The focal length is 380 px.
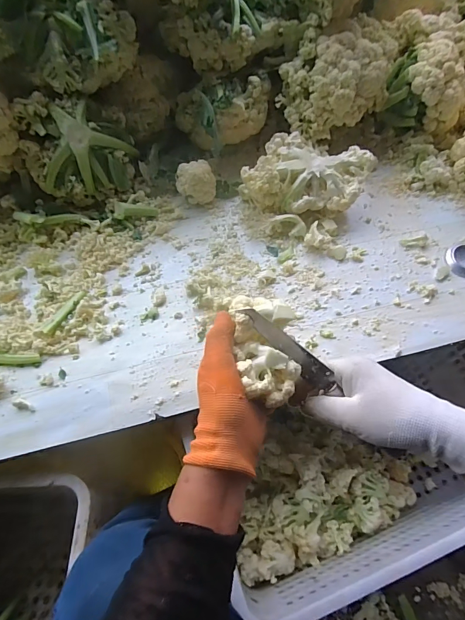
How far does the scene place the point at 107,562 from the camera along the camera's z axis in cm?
33.6

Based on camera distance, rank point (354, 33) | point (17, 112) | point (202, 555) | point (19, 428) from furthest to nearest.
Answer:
point (354, 33) → point (17, 112) → point (19, 428) → point (202, 555)

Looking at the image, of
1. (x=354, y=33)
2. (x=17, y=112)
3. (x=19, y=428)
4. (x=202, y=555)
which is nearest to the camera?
(x=202, y=555)

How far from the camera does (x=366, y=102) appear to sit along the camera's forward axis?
25.73 inches

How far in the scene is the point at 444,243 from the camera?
629mm

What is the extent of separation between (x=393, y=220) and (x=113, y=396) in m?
0.53

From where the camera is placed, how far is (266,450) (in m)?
0.68

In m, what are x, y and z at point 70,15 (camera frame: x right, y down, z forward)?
(-0.228, -0.414, 0.530)

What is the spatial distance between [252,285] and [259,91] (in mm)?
327

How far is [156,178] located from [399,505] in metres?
0.71

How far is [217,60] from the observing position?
0.61m

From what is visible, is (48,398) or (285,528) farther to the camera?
(285,528)

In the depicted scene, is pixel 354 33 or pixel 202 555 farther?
pixel 354 33

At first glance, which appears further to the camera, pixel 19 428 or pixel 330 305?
pixel 330 305

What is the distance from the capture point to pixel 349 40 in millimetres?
594

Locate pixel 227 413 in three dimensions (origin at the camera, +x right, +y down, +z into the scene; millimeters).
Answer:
(-4, 85, 310)

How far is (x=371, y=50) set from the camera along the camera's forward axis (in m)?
0.61

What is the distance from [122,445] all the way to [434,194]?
27.29 inches

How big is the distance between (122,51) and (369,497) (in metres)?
0.82

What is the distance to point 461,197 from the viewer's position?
66.9cm

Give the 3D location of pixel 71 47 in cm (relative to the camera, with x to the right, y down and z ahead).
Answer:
(-23.4, -38.2, 55.0)

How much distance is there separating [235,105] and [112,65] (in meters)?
0.20

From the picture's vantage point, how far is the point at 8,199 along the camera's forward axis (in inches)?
23.67
